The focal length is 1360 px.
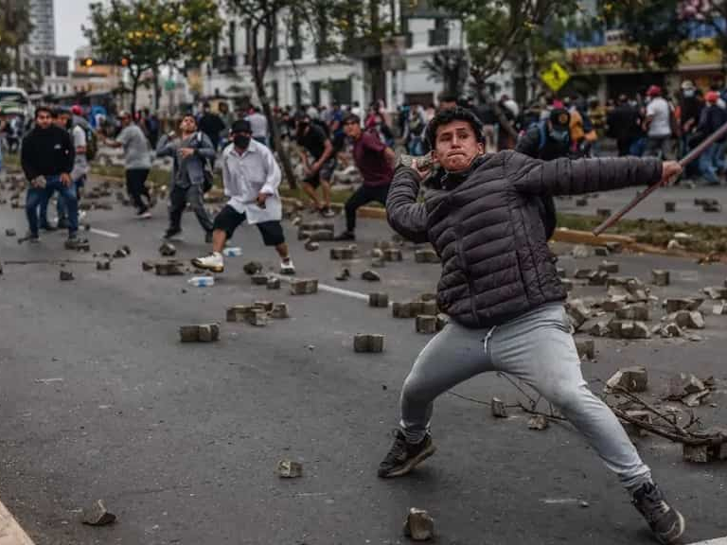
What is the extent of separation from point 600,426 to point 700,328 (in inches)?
191

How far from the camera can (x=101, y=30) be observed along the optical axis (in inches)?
2069

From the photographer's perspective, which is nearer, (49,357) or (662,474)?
(662,474)

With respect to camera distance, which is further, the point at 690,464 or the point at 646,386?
the point at 646,386

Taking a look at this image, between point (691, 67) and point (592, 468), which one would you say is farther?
point (691, 67)

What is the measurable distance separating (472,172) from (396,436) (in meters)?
1.36

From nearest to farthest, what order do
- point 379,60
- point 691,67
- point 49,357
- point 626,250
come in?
1. point 49,357
2. point 626,250
3. point 691,67
4. point 379,60

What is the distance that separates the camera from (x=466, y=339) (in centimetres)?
539

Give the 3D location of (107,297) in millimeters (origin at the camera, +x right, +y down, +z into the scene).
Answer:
(-2211, 217, 11832)

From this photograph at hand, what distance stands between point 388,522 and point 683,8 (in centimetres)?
3424

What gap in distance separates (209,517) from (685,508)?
1.90 m

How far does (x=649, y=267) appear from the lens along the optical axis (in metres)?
13.3

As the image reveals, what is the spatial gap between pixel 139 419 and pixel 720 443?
300cm

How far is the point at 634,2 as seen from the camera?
65.1 feet

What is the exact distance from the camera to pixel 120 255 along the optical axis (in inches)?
595

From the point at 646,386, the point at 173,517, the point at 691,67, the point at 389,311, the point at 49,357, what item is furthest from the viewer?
the point at 691,67

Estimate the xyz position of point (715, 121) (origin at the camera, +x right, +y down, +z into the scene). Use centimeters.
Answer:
(616, -264, 2362)

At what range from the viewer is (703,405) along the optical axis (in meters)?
7.19

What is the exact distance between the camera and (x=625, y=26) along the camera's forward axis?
38860 millimetres

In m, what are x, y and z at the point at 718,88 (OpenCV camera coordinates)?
(8.68, -4.50, 32.94)

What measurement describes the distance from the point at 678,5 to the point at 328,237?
24.0 metres

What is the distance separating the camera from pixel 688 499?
550 cm

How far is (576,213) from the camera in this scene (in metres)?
18.8
